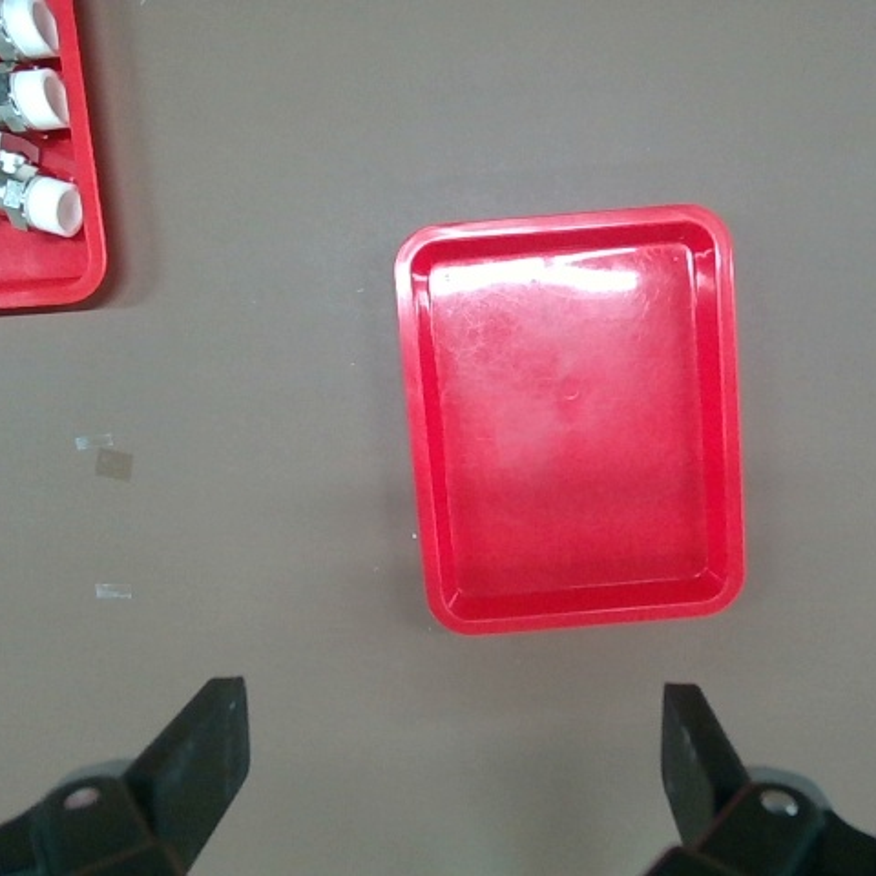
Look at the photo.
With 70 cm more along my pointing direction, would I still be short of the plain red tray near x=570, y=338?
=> Nope
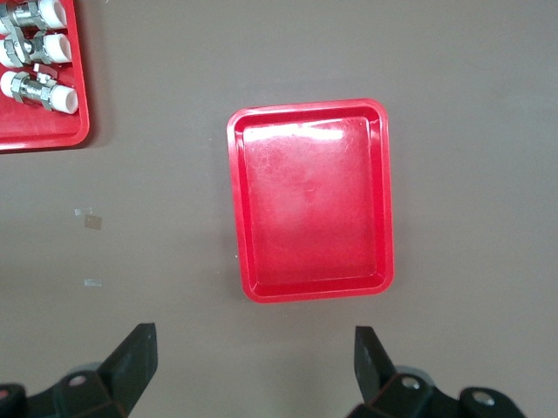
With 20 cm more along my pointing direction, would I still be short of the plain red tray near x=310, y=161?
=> Yep
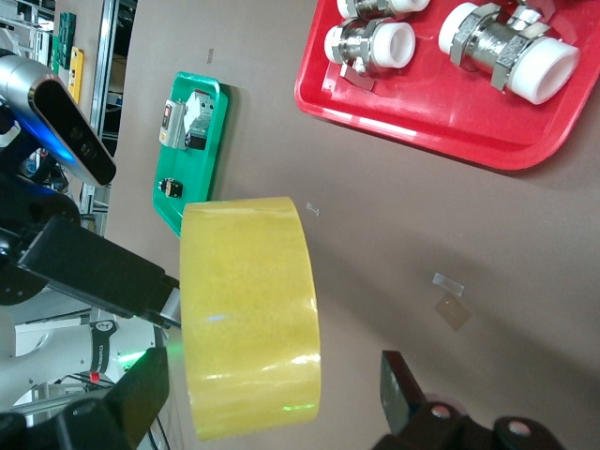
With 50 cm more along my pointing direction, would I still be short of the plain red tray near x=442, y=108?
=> Nope
